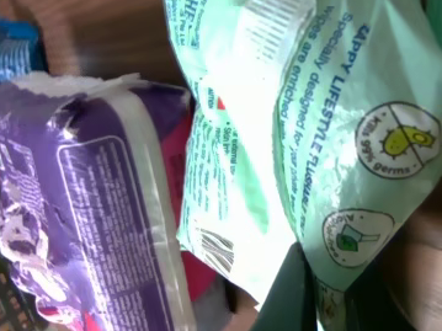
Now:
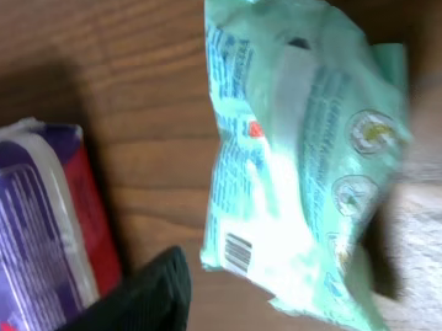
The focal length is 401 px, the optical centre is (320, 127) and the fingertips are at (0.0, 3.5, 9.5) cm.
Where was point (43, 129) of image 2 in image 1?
[146, 89]
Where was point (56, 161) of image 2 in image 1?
[152, 134]
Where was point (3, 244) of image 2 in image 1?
[83, 231]
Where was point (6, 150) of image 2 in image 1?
[96, 113]
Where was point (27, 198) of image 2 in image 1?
[113, 179]
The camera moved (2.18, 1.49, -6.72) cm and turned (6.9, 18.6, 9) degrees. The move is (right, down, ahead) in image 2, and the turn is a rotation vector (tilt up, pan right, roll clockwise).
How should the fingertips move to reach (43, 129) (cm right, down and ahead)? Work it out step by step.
Same point in image 1: (146, 89)
Lens distortion: small
Corrected for the turn = (146, 89) rotated by (-6.9, -18.6, -9) degrees = (-42, 181)
Parallax in x = -42 - 43 = -85 px
Pixels from centre = -42 - 320 = -362 px
Depth = (focal length * move right - pixels from centre * move ahead) / parallax = (401 * 2.18 - (-362) * (-6.72)) / (-85) = (874.18 - 2432.64) / (-85) = -1558.46 / (-85) = 18.3 cm
Right of the camera = (x - centre x) * depth / focal length = (43 - 320) * 18.3 / 401 = -12.6 cm
Down from the camera = (y - centre y) * depth / focal length = (129 - 127) * 18.3 / 401 = 0.1 cm
Offset = (right, down, depth) - fingertips = (-12.6, 0.1, 18.3) - (0.0, 3.5, 9.5) = (-12.6, -3.4, 8.8) cm
Between the fingers? no
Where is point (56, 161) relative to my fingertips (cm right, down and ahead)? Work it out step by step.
Same point in image 1: (152, 134)
Lens distortion: small
Corrected for the turn = (152, 134) rotated by (-6.9, -18.6, -9) degrees = (-28, 235)
Parallax in x = -28 - 56 = -84 px
Pixels from centre = -28 - 320 = -348 px
Depth = (focal length * move right - pixels from centre * move ahead) / parallax = (401 * 2.18 - (-348) * (-6.72)) / (-84) = (874.18 - 2338.56) / (-84) = -1464.38 / (-84) = 17.4 cm
Right of the camera ≈ -11.6 cm
Down from the camera ≈ 1.5 cm
Offset = (right, down, depth) - fingertips = (-11.6, 1.5, 17.4) - (0.0, 3.5, 9.5) = (-11.6, -2.0, 7.9) cm
Between the fingers? no
